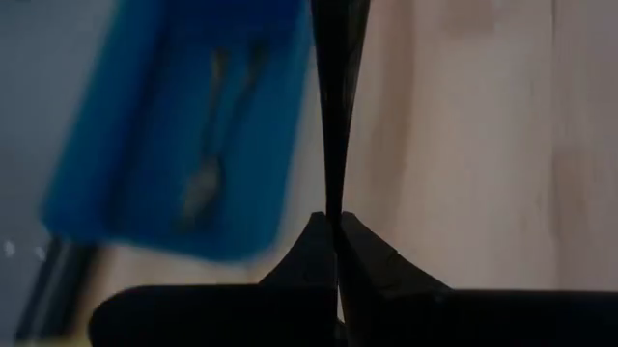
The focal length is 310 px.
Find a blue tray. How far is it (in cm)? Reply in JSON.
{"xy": [183, 125], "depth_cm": 30.5}
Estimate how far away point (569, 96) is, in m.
0.247
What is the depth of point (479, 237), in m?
0.234
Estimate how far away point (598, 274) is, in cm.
21.4
